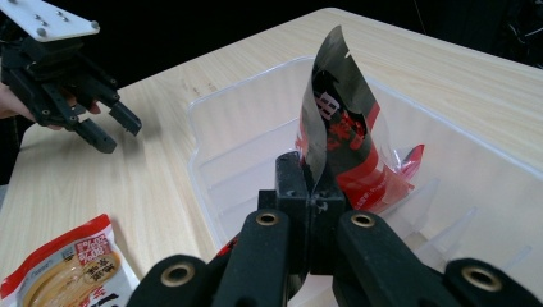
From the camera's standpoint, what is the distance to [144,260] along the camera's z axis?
0.235 meters

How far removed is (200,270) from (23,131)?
0.558m

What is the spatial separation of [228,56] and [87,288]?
408mm

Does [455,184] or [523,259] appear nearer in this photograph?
[523,259]

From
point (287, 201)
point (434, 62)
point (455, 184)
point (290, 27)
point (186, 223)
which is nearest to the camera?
point (287, 201)

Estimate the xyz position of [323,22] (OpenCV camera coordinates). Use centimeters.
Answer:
(10.0, -25.1, 53.1)

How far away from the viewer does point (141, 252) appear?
0.789ft

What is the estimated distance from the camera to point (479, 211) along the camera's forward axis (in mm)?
155

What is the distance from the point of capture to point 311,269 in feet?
0.261

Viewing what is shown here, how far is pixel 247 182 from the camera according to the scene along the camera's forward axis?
237mm

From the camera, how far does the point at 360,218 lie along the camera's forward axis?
0.234 ft

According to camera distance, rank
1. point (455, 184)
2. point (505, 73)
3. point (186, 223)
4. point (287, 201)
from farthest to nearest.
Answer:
point (505, 73), point (186, 223), point (455, 184), point (287, 201)

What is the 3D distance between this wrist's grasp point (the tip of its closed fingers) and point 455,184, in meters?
0.112

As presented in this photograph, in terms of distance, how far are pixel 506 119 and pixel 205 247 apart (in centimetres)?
30.9

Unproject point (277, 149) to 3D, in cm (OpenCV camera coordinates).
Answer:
(0.5, -0.4, 24.7)

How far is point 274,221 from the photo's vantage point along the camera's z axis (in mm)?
70

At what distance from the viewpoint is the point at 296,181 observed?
0.086 m

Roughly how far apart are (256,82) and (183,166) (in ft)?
0.446

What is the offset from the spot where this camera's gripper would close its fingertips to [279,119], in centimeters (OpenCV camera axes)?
(-0.1, -3.8, 15.0)

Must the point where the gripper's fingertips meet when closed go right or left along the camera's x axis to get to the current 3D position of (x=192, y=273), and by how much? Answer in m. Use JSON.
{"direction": "left", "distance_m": 0.024}

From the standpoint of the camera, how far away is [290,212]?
7.8 centimetres

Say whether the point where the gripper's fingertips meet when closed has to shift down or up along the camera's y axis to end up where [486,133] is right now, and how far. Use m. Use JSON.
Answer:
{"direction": "up", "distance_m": 0.025}

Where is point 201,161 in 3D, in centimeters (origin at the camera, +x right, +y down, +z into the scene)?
(-6.1, 0.7, 24.3)

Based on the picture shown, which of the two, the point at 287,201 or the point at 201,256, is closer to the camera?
the point at 287,201

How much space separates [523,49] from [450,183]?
153.7 cm

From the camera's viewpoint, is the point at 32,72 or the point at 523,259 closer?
the point at 523,259

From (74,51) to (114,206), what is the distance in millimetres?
167
